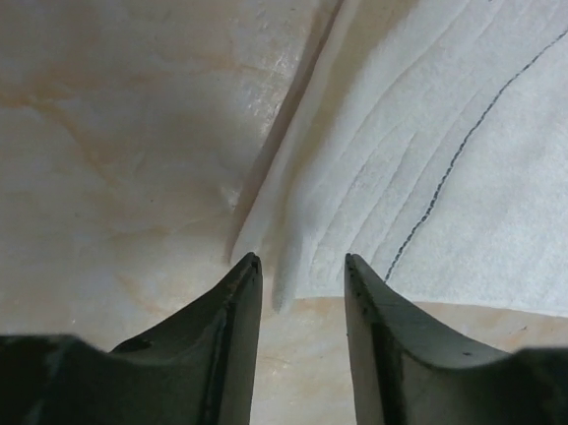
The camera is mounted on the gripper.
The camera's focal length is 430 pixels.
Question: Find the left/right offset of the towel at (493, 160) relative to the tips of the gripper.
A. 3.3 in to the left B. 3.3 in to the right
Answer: B

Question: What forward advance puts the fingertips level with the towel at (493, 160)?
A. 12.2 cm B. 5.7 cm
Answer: B

